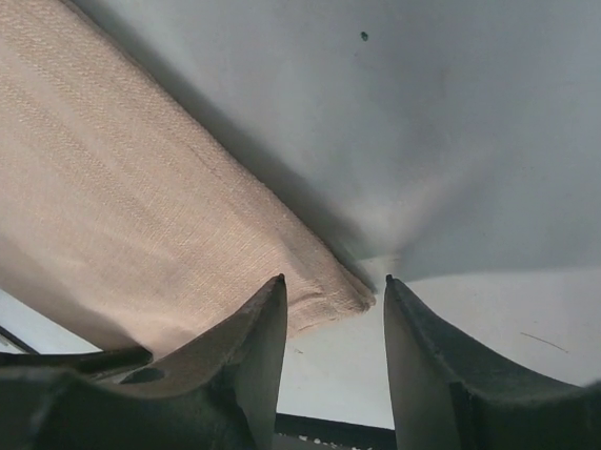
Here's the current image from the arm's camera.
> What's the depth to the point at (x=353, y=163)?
about 12.5 centimetres
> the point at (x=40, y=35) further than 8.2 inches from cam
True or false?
false
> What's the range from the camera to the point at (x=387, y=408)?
about 22.7 centimetres
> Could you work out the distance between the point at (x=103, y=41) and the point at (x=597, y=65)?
about 12.6 centimetres
